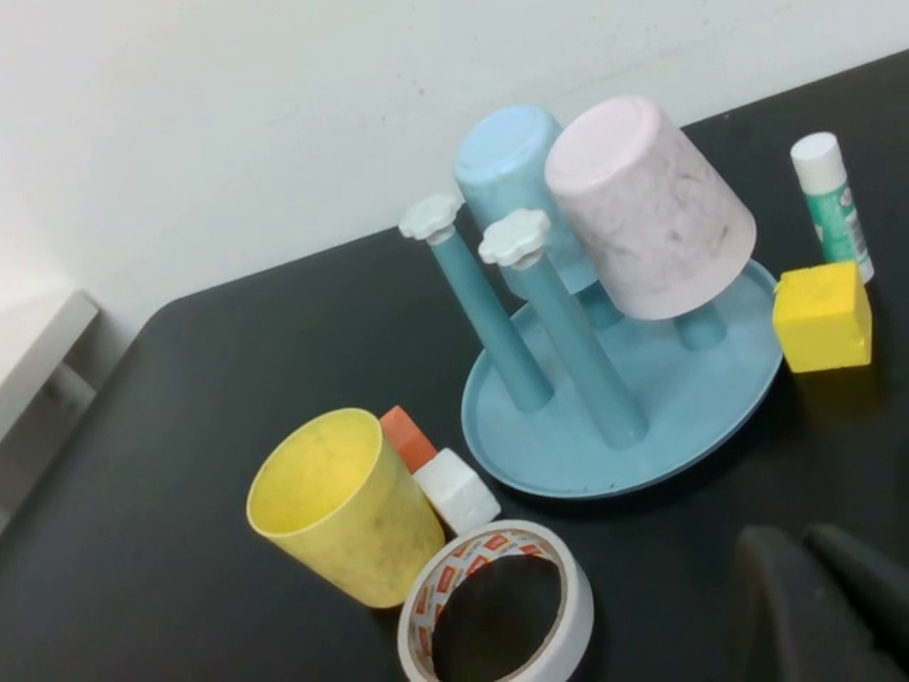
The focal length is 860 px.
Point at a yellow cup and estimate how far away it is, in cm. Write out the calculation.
Position in the image: (377, 532)
Edges: (276, 447), (433, 555)
Span in the image = √((433 − 276)² + (555 − 447)²) = 191 px
Physical span ≈ 9.0 cm
Depth = focal length × physical span ÷ span in the image = 860 × 9.0 ÷ 191 = 40.5 cm
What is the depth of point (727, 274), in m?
0.364
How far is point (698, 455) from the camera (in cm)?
37.4
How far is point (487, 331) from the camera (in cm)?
42.7
